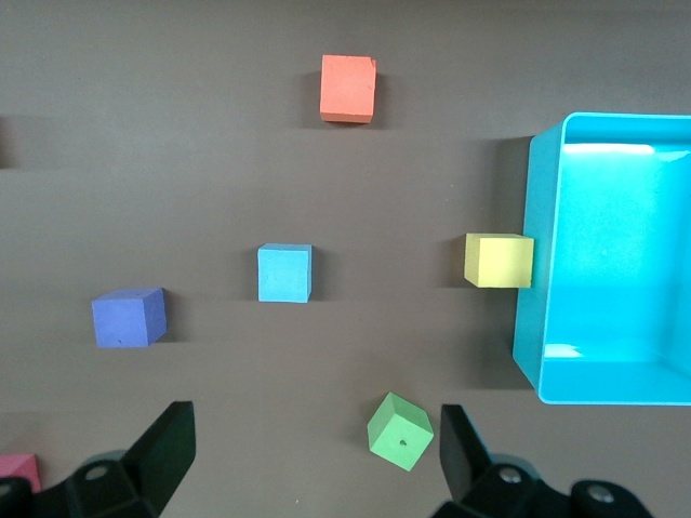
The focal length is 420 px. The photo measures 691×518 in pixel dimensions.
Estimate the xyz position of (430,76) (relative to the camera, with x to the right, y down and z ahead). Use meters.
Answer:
(0.106, -0.226, 0.515)

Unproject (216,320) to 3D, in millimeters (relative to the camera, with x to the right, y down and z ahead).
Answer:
(-173, 83, 563)

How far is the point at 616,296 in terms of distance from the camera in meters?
0.56

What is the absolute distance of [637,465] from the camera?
60.2 cm

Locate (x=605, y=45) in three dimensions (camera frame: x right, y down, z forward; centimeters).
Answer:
(32.1, -26.4, 51.1)

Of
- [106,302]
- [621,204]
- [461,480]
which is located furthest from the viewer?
[621,204]

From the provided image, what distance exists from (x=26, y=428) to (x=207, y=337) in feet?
0.96

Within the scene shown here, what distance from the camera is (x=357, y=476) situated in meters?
0.60

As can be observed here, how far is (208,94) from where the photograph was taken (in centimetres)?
51.7

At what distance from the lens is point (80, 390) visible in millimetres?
578

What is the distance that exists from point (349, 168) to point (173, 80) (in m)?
0.24

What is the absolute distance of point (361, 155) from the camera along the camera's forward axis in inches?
20.86

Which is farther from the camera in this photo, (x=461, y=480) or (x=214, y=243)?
(x=214, y=243)

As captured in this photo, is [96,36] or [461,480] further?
[96,36]

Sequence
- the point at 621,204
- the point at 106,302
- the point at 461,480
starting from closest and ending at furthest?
the point at 461,480 → the point at 106,302 → the point at 621,204

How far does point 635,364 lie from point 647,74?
1.247 ft

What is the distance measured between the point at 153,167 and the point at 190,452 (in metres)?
0.47

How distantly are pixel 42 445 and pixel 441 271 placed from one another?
0.61 m

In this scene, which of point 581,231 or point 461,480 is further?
point 581,231

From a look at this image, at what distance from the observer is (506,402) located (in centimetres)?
58.5

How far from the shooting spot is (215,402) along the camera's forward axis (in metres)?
0.58

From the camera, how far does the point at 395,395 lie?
1.911 feet

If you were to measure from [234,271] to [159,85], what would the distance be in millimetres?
248
